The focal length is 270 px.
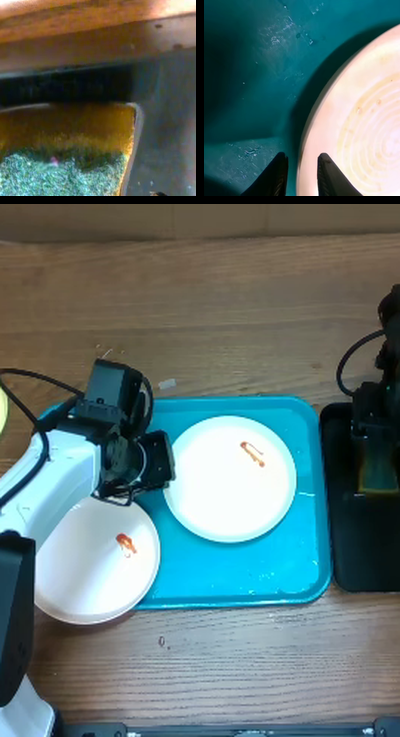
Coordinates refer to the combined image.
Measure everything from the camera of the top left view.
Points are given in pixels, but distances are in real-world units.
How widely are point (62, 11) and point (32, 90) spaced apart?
2.9 centimetres

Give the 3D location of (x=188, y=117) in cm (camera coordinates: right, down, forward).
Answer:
(3.4, 0.8, 10.8)

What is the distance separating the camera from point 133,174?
0.395ft

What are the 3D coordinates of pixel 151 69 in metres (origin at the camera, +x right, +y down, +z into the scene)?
(0.018, -0.010, 0.097)

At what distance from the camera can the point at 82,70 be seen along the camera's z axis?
0.10 meters

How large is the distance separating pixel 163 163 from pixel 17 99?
0.07 meters

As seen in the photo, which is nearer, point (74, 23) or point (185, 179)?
point (74, 23)

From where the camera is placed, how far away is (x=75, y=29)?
0.09 meters

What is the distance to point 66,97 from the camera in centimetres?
9.9

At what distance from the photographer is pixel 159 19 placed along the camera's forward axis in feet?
0.30

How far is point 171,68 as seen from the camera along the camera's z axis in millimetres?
98

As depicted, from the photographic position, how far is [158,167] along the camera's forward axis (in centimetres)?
11.9

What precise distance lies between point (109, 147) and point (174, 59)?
38 millimetres

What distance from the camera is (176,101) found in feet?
0.34

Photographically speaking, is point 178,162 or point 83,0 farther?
point 178,162

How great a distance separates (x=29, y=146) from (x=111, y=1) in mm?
51

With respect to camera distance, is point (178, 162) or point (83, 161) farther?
point (178, 162)

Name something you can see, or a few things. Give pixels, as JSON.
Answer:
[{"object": "sponge", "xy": [56, 176]}]
